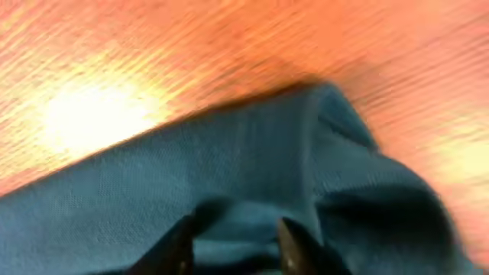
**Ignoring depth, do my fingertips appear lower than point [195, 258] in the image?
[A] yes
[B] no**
[B]

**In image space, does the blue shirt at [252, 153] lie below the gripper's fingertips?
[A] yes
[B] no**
[B]

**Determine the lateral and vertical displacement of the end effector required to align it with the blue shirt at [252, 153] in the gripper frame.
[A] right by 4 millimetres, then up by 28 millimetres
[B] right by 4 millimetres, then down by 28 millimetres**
[A]

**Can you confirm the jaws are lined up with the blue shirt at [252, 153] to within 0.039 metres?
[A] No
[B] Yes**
[B]

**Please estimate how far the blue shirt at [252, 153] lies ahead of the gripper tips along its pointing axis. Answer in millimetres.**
7 millimetres

